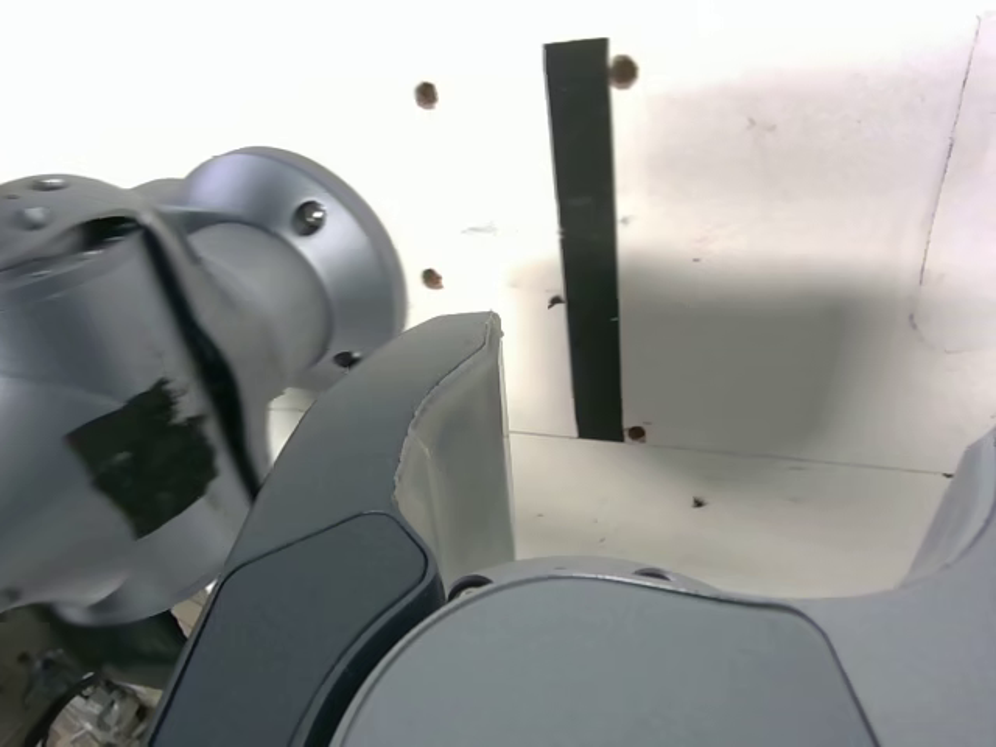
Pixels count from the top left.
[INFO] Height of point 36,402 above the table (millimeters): 129
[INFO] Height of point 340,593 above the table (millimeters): 167
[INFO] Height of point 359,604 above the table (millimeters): 168
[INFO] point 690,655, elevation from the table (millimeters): 168
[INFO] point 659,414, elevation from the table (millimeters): 0
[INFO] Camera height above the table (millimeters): 202
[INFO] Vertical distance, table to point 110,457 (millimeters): 124
